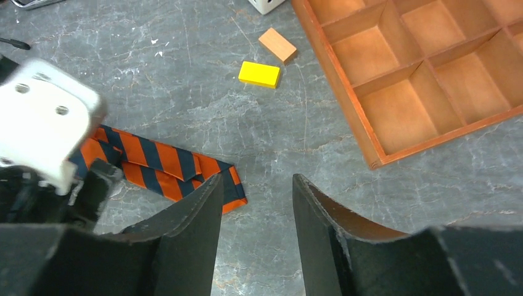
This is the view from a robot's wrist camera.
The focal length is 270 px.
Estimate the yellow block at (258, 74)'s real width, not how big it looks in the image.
About 1.1 in.
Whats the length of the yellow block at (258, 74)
Somewhere around 2.0 in.
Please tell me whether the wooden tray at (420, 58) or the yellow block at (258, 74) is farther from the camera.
Farther: the yellow block
